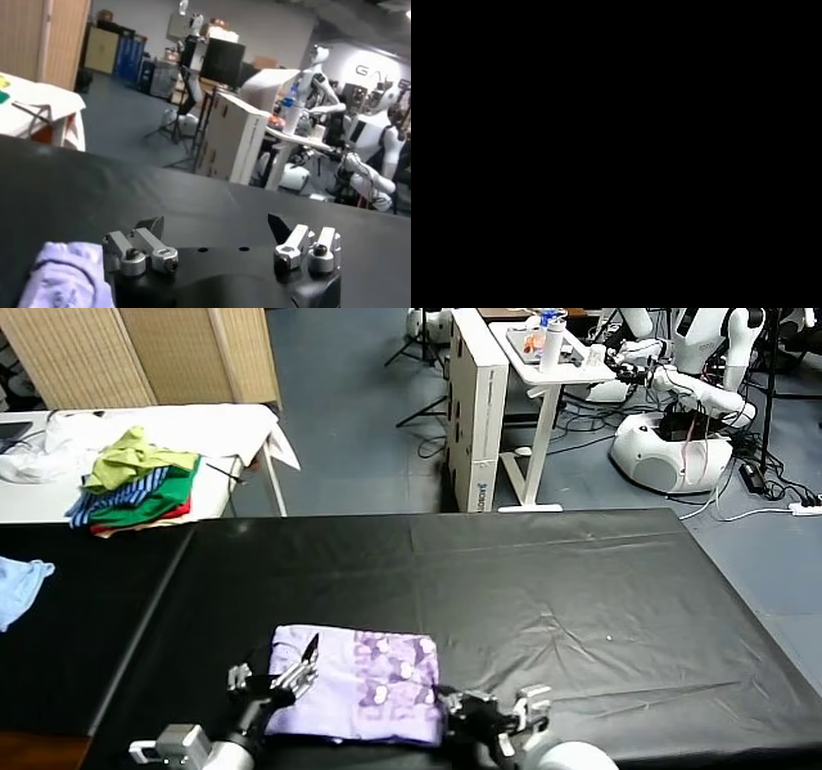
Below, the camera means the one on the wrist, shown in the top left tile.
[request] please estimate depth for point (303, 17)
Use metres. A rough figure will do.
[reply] 5.86 metres.
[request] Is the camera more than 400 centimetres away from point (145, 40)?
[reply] Yes.
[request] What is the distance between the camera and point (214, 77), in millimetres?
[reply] 2316 millimetres.
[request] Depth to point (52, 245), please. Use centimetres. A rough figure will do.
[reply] 31 centimetres.
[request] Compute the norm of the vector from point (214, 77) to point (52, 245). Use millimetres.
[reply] 2147 millimetres.
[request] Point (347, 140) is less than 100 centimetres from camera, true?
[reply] No.
